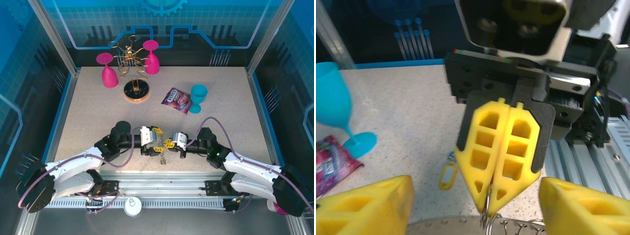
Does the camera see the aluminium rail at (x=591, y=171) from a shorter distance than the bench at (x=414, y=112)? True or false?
true

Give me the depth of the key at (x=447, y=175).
around 316 mm

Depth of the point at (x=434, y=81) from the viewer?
around 570 mm

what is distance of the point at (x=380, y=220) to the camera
around 66 mm

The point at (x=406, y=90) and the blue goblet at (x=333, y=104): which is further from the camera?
the point at (x=406, y=90)

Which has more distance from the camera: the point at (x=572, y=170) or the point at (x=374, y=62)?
the point at (x=374, y=62)

